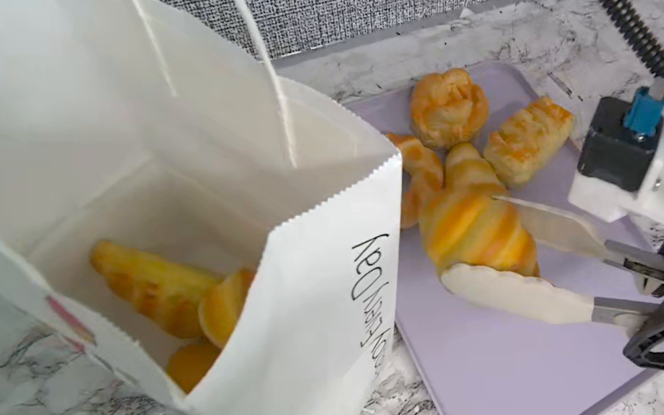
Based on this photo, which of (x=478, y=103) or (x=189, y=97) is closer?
(x=189, y=97)

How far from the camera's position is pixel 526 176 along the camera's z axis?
46.6cm

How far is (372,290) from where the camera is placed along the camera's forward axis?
25.7 cm

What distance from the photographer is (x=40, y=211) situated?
1.183 feet

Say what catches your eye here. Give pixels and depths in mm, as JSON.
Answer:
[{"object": "open paper bag", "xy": [322, 302], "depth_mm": 220}, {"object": "striped croissant", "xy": [474, 233], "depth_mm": 281}, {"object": "lilac tray", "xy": [499, 378], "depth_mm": 393}]

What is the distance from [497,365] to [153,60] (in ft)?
1.065

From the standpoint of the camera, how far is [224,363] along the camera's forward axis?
0.162 m

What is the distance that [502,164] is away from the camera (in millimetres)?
464

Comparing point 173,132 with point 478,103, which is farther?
point 478,103

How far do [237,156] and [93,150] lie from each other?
4.61 inches

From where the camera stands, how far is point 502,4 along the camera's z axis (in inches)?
25.56

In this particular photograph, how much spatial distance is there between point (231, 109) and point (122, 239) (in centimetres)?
20.1

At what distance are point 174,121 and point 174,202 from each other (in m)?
0.119

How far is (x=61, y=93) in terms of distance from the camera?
0.326 m

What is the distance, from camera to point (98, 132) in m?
0.359

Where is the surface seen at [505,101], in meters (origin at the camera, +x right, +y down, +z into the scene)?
(0.209, -0.119, 0.550)

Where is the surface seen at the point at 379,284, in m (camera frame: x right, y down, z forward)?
(0.027, 0.039, 0.260)

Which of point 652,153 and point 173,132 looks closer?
point 652,153
